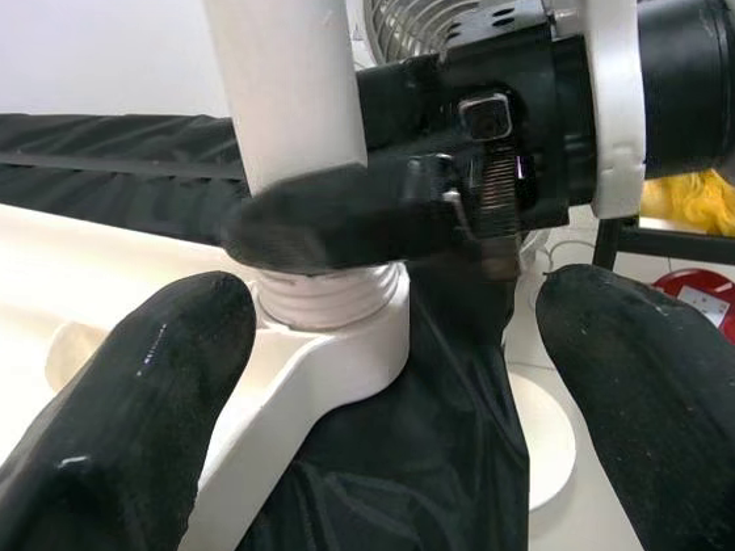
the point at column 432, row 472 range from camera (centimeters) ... 16
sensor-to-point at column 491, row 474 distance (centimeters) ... 16
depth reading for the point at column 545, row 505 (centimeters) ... 77
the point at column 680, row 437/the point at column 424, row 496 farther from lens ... point at column 424, row 496
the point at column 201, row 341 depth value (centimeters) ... 8
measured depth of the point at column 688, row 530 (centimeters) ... 6
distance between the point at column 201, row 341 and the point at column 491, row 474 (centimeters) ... 12
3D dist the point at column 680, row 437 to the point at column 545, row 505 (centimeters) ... 80
